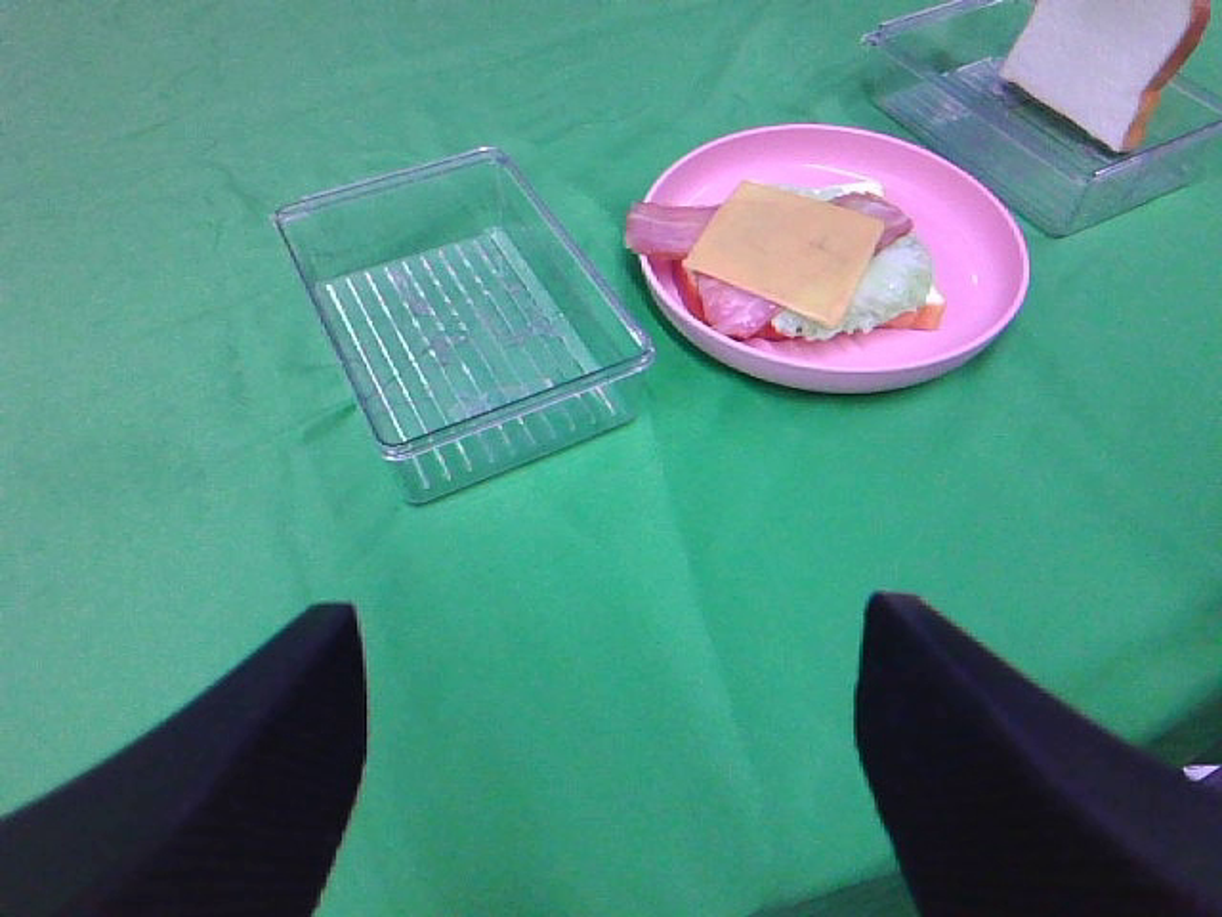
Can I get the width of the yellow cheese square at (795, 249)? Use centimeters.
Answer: 8.3 cm
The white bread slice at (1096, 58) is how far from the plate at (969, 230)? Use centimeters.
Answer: 17.1 cm
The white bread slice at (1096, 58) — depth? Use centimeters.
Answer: 60.5 cm
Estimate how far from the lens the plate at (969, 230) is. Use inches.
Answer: 21.4 in
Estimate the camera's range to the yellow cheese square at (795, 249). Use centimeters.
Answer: 49.2 cm
